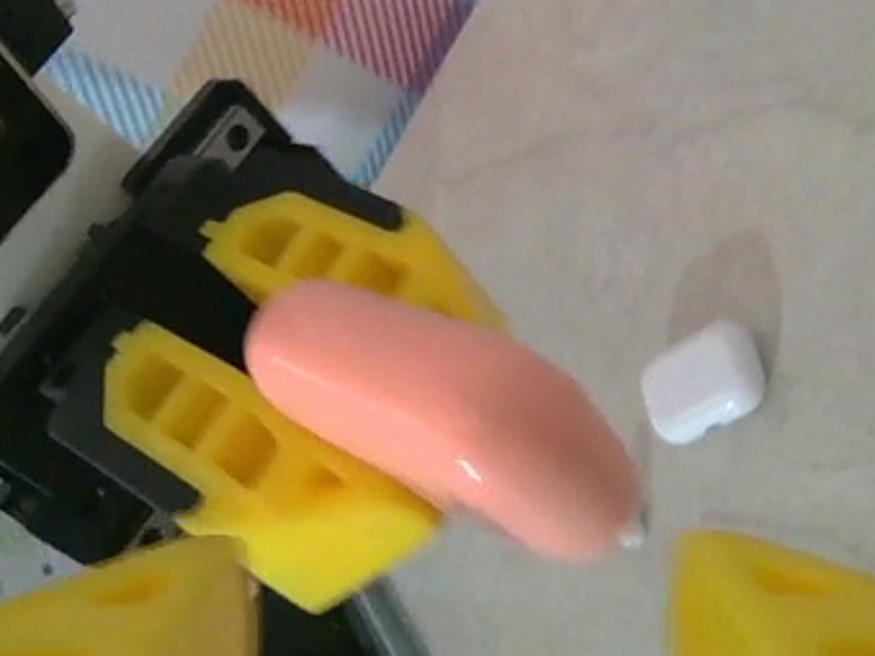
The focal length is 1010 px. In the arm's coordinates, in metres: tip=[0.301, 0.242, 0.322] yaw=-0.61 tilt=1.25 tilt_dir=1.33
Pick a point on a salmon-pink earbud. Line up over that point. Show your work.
Salmon-pink earbud: pixel (438, 400)
Spot straight below the gripper: right of the image
Error right in the image ≈ -0.017 m
Error up in the image ≈ 0.028 m
Image right, in the arm's axes = (cos(yaw), sin(yaw)) = (cos(-0.61), sin(-0.61)) = (0.820, -0.573)
Image up, in the arm's axes = (-sin(yaw), cos(yaw)) = (0.573, 0.820)
Move = error right · image right + error up · image up = -0.017 · (0.820, -0.573) + 0.028 · (0.573, 0.820) = (0.002, 0.033) m
Goal = tip + move = (0.301, 0.242) + (0.002, 0.033) = (0.303, 0.275) m
Distance to move = √(0.002² + 0.033²) = 0.033 m
Lined up to begin with (within 0.02 m)? 0.033 ≥ 0.02, so no
